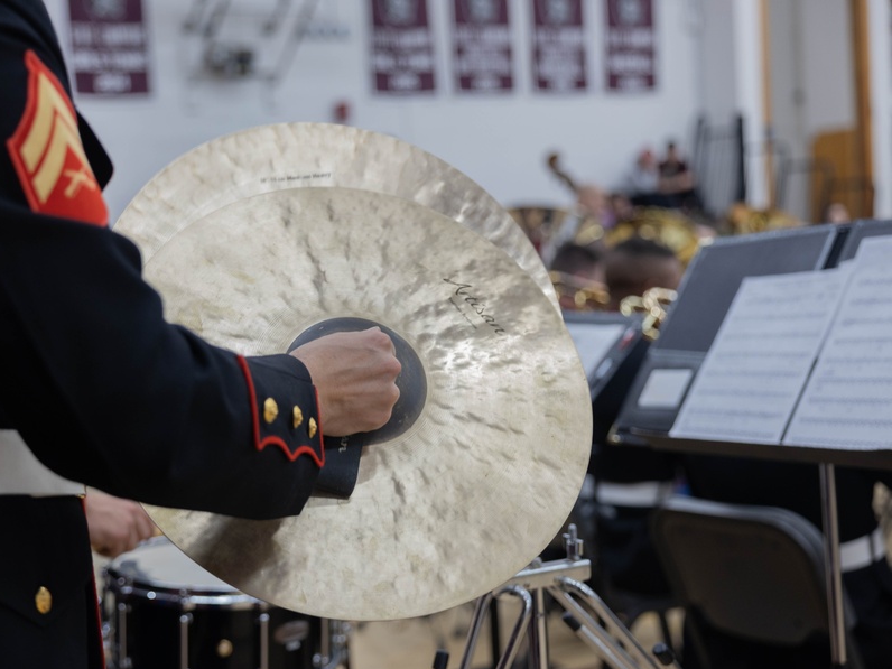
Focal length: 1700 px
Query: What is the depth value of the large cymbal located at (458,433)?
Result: 173 cm
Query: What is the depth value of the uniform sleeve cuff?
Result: 161 cm
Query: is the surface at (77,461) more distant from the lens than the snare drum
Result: nope
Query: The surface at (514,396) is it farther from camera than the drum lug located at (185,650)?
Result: nope
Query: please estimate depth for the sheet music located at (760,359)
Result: 233 cm
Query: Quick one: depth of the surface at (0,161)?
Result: 150 cm
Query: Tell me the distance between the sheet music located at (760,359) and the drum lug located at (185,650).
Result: 92 cm
